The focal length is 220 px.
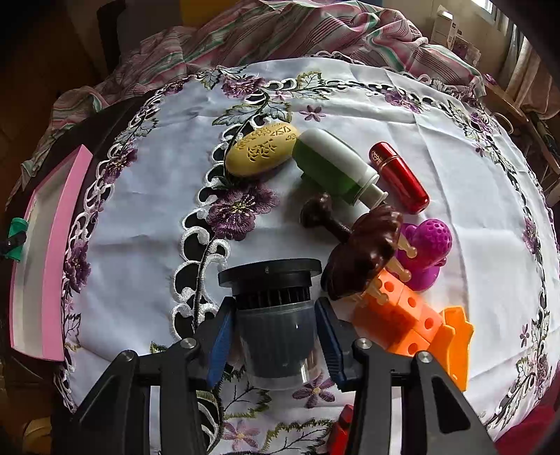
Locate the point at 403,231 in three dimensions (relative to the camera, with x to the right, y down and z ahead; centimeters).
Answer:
(10.5, -1.1, 15.5)

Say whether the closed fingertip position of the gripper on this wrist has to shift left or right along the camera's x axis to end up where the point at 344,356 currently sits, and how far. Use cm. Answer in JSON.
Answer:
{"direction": "right", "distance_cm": 2.6}

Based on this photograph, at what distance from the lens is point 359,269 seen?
95 millimetres

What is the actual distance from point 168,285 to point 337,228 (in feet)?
0.422

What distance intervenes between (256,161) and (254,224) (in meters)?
0.052

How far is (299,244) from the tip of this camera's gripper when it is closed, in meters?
0.049

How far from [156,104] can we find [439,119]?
1.437ft

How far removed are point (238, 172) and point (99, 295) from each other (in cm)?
17.1

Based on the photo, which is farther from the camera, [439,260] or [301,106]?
[301,106]

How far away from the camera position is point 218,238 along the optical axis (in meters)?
0.162

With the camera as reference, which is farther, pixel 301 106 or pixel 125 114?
pixel 125 114

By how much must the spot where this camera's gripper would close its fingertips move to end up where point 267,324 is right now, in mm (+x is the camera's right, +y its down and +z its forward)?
(-4, -1, -36)

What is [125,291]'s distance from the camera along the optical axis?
0.149 m

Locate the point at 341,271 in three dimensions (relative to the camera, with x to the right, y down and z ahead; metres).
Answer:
(0.034, 0.014, 0.105)

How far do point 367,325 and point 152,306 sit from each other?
160 mm

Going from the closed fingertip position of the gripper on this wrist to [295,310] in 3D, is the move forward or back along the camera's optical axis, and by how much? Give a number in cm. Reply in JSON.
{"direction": "back", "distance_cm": 3.4}

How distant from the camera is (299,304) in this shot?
9.7cm

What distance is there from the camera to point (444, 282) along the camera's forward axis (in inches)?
5.30

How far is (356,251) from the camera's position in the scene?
101 millimetres

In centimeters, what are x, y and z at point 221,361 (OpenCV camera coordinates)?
(-2.3, 4.9, 7.9)

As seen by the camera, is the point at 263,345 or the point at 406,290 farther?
the point at 406,290

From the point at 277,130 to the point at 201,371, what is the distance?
7.29 inches

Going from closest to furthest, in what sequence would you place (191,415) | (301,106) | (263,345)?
(191,415)
(263,345)
(301,106)

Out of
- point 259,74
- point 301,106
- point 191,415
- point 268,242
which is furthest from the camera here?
point 259,74

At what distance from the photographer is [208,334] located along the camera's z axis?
0.085m

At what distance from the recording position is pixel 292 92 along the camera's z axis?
22.9 centimetres

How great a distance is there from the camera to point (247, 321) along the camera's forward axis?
9.7cm
